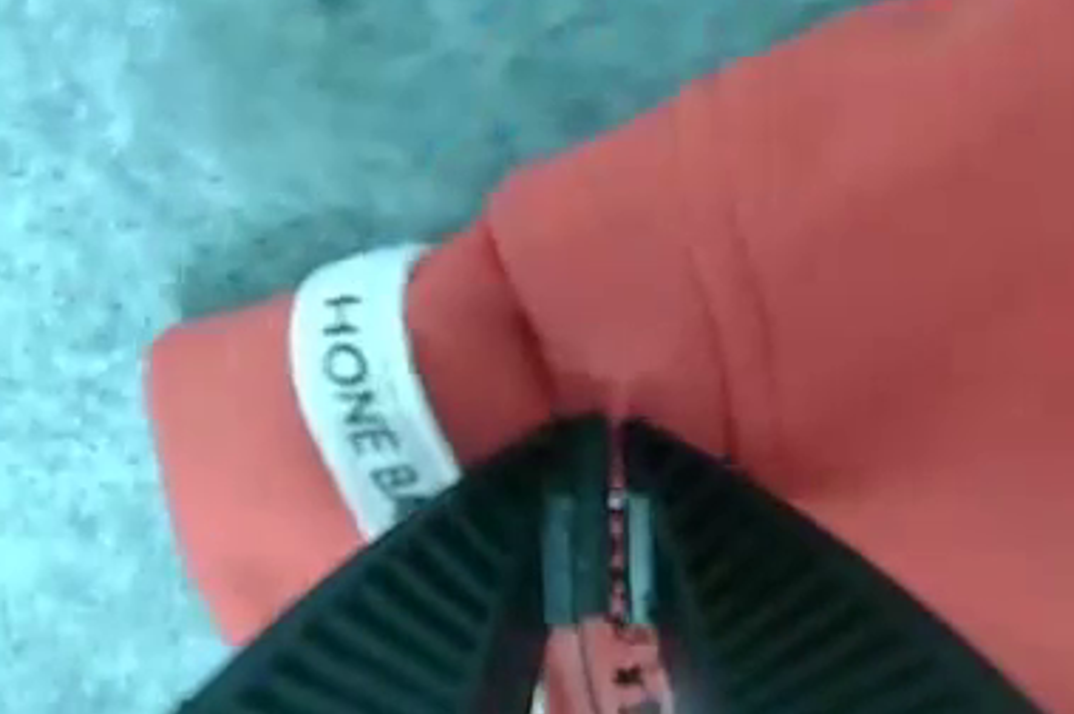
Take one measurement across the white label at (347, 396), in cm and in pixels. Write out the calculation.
Actual size: about 1.1 cm
Edges: (299, 404), (419, 386)
Apparent size = sqrt((419 - 299)^2 + (404 - 386)^2) = 121 px
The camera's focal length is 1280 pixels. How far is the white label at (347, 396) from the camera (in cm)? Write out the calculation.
Distance from the camera = focal length * actual size / apparent size = 1280 * 1.1 / 121 = 11.6 cm
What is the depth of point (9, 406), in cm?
12.2
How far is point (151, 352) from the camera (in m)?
0.12
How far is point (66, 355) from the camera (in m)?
0.12
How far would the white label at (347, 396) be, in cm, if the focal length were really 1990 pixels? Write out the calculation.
Distance from the camera = focal length * actual size / apparent size = 1990 * 1.1 / 121 = 18.1 cm
